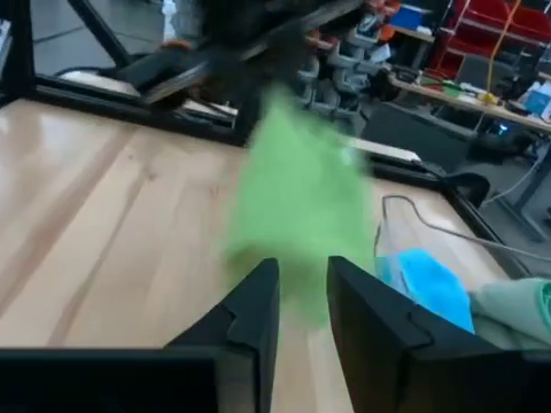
Depth reading at the spot at (x=266, y=384) in m? Answer in JSON.
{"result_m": 0.074}
Depth reading at the spot at (x=6, y=336) in m? Answer in JSON.
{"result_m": 0.251}
Depth reading at the spot at (x=150, y=244) in m? Answer in JSON.
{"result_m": 0.366}
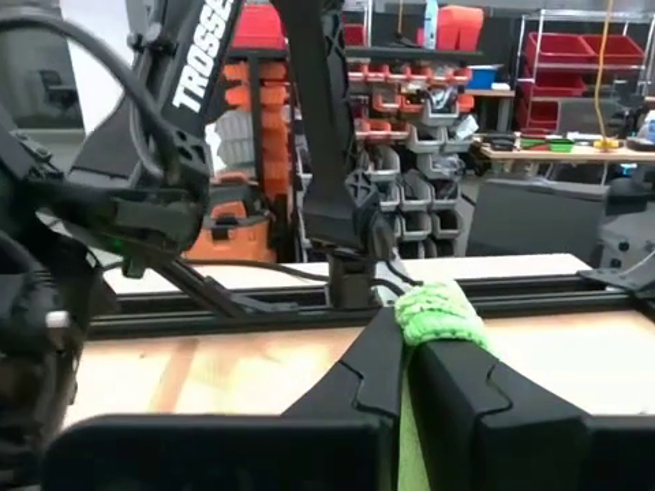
Depth reading at the spot at (x=204, y=460) in m? Answer in JSON.
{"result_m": 0.036}
Depth reading at the spot at (x=652, y=85) in m? Answer in JSON.
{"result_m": 3.262}
Depth reading at the spot at (x=550, y=74) in m? Answer in JSON.
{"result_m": 4.074}
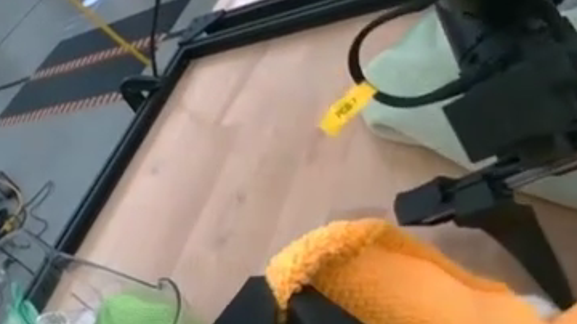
Depth reading at the spot at (x=231, y=281) in m? Answer in JSON.
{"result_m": 0.426}
Depth reading at the spot at (x=84, y=100) in m? Answer in JSON.
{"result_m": 3.104}
Depth reading at the spot at (x=401, y=82) in m? Answer in JSON.
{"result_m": 0.478}
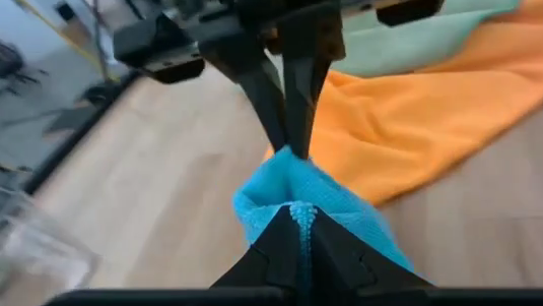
Depth reading at the spot at (x=215, y=187) in m? Answer in JSON.
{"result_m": 0.347}
Depth reading at the spot at (x=37, y=57) in m? Answer in JSON.
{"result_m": 5.391}
Depth reading at the spot at (x=344, y=150) in m? Answer in JSON.
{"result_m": 0.297}
